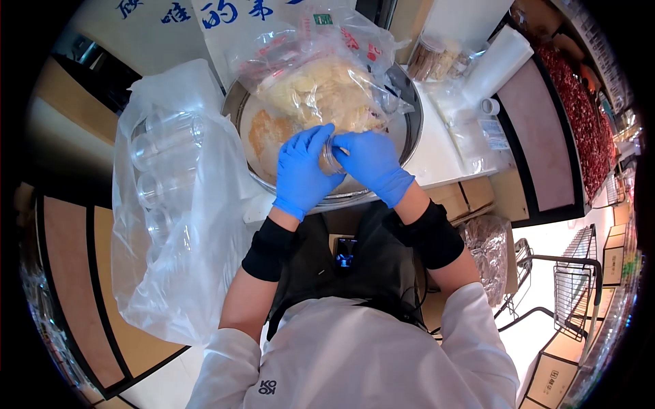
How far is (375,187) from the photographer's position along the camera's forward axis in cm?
30.0

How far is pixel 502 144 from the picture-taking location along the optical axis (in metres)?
0.48

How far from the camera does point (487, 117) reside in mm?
499

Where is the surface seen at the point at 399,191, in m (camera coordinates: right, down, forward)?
(0.097, -0.017, 0.286)

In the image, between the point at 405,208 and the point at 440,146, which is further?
the point at 440,146

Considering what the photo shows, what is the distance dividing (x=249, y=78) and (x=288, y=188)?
1.086ft

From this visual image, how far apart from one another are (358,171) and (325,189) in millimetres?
63

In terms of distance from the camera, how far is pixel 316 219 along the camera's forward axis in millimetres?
613

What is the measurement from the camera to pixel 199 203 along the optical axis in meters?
0.28

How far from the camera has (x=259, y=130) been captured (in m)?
0.47

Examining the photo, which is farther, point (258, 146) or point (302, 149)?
point (258, 146)

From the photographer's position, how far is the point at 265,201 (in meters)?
0.44

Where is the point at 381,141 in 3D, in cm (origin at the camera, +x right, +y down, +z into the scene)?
(7.4, -9.1, 29.4)

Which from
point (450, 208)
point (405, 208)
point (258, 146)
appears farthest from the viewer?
point (450, 208)

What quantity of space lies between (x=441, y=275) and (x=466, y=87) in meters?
0.59

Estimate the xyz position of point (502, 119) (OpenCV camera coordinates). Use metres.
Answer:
(0.557, -0.273, 0.468)

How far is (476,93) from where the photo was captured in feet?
1.61

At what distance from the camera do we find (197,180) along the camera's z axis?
27.7 cm

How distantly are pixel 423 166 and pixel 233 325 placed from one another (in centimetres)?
52.2

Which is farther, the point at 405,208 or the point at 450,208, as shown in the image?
the point at 450,208

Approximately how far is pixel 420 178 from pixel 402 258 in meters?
0.20

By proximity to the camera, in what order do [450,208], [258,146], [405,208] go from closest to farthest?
[405,208] → [258,146] → [450,208]

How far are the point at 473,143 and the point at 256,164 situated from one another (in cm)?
57.9
